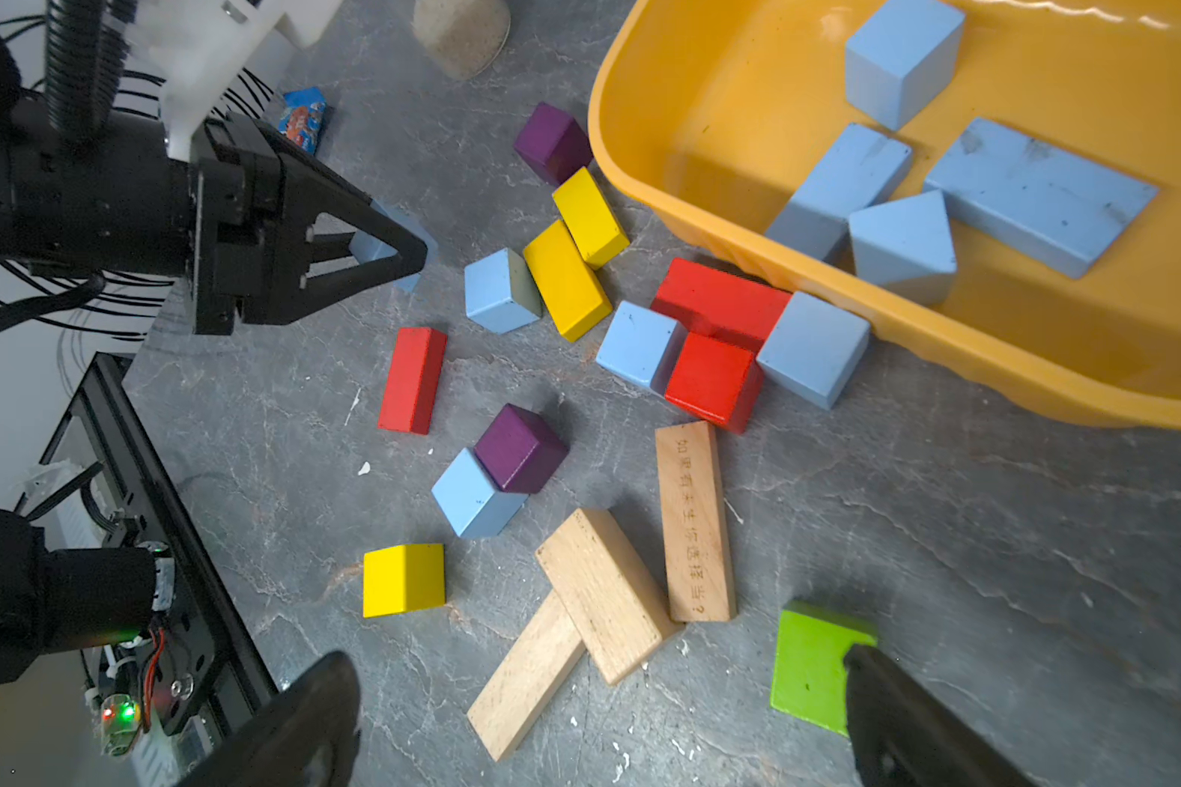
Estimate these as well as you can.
Before the grasp: does the yellow block at column 572, row 293 fit within a 5 centimeters grip aperture? Write 1 for yes and 0 for no. Answer: 1
Determine the distance from the yellow tub at column 1151, row 53 to the blue building block at column 1051, row 203. Answer: 6.9 centimeters.
Hey, which is nearer the camera, the yellow block at column 572, row 293 or the blue brick at column 817, row 343? Answer: The blue brick.
Length of the straight line joining the blue brick at column 817, row 343 and the yellow block at column 572, row 293? Answer: 12.6 centimeters.
